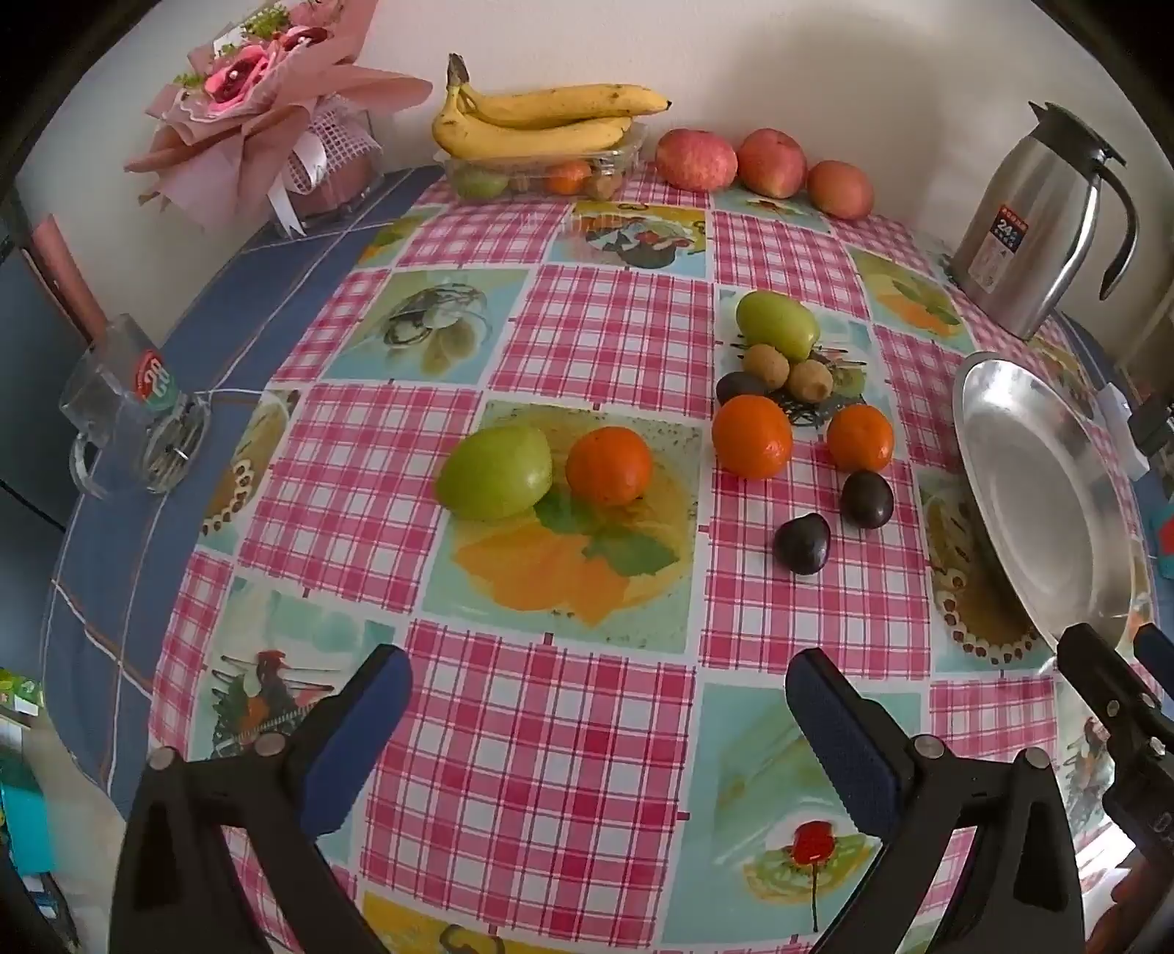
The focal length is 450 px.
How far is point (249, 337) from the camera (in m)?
0.275
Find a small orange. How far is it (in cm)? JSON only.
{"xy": [752, 428], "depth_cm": 18.6}
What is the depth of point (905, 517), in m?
0.202
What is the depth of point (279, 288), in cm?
30.5
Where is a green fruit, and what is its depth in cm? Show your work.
Location: (499, 472)
Opposite edges: (435, 483), (552, 463)
Apparent size = √((552 − 435)² + (483 − 463)²) = 119 px
Physical size ≈ 5.2 cm
Distance from the camera = focal length × physical size / apparent size = 450 × 5.2 / 119 = 19.7 cm
